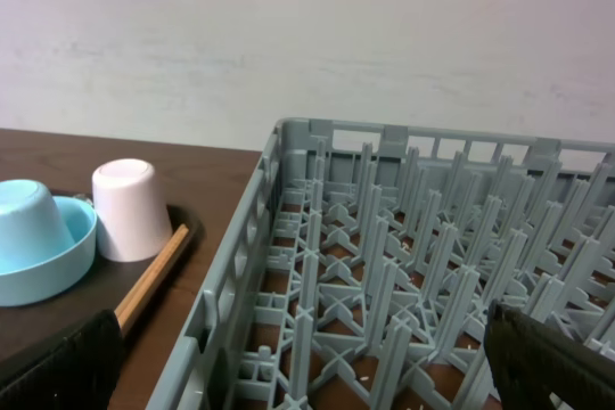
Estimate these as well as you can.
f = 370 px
1. Left or right: where is the light-blue bowl at (23, 286) relative to the jaws?
Left
2. how far left-right is the cup at (134, 227) relative to the hand
Answer in mm.
Left 152 mm
3. Is the cup at (134, 227) still farther away than 500 mm along the line the tool tip is pointing? (yes/no)
No
4. How far must the jaws travel forward to reach the level of the light-blue bowl at (23, 286) in mm?
162 mm
